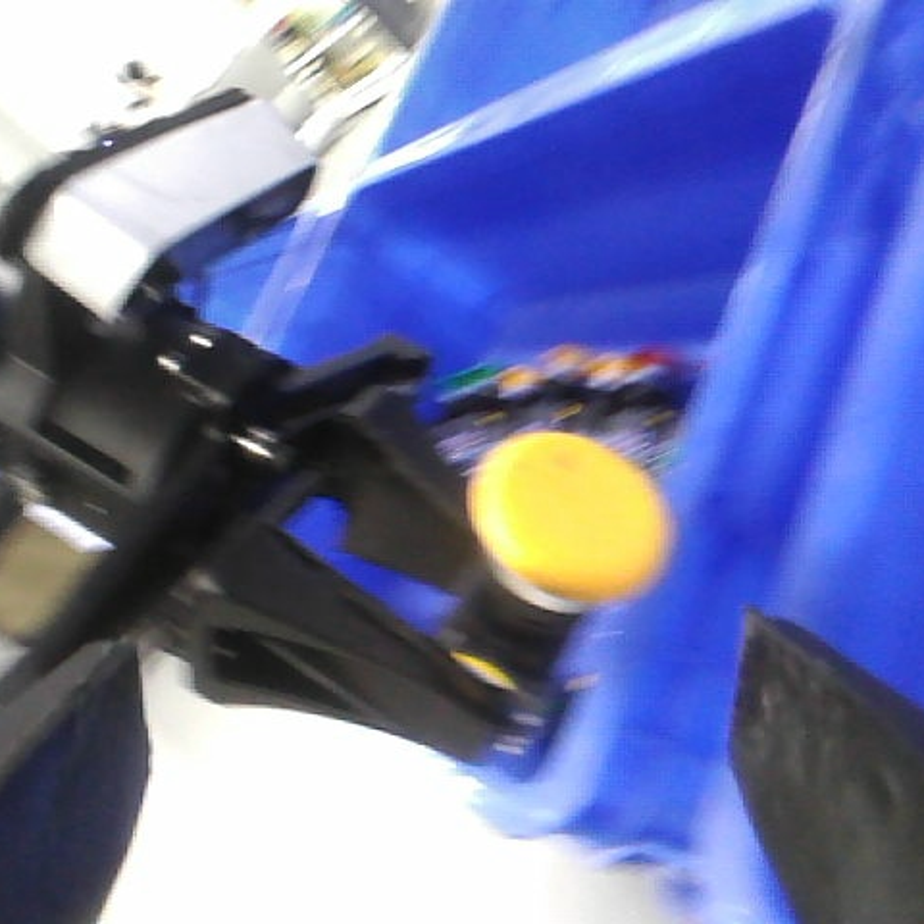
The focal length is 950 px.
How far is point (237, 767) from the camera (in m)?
0.669
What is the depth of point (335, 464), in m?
0.256
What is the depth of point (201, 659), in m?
0.218
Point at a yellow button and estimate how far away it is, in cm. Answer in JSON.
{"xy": [572, 518], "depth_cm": 17.9}
